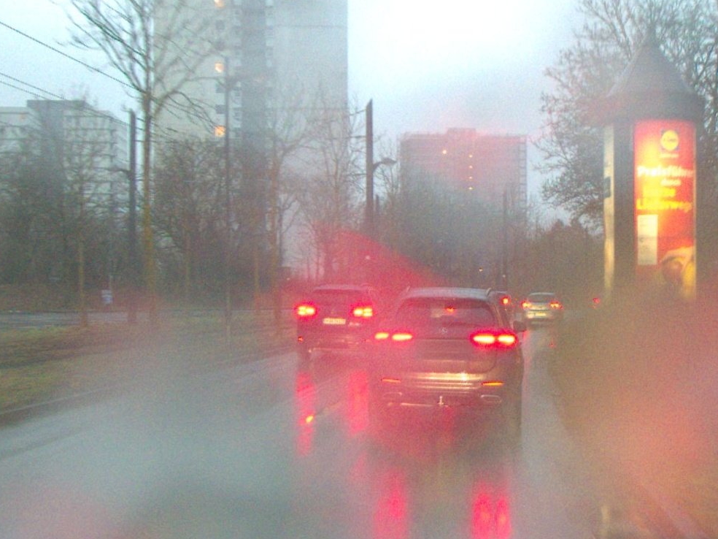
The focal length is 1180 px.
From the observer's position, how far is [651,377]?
58.8 ft

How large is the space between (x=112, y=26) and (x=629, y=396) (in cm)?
1219

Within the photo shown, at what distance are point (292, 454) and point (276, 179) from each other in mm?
20439

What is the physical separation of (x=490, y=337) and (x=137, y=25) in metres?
13.4

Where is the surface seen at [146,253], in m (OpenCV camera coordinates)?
(-4.02, -0.29, 22.57)

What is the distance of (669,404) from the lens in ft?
48.0

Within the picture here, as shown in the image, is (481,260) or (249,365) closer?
(481,260)

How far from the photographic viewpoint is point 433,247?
13.2 m

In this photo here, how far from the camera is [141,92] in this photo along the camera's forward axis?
2270cm

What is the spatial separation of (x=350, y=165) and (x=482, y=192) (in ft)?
94.8

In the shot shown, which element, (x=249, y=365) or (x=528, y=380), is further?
(x=249, y=365)

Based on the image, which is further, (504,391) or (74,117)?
(74,117)

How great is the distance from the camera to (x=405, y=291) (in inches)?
519

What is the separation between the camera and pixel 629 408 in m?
14.4

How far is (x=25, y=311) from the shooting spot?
230 feet

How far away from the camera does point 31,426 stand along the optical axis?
13.8m

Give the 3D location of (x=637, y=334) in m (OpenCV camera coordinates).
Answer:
(4.29, 0.95, 17.94)

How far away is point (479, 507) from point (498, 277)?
8.00 feet

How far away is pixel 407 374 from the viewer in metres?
13.2

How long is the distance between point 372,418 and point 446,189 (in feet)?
8.47

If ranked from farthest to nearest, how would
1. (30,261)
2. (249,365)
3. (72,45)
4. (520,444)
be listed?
(30,261) → (249,365) → (72,45) → (520,444)

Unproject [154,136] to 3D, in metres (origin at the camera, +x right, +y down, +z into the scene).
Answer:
(-3.87, -2.39, 22.65)

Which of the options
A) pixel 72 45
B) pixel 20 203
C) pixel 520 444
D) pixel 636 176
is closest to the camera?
pixel 520 444
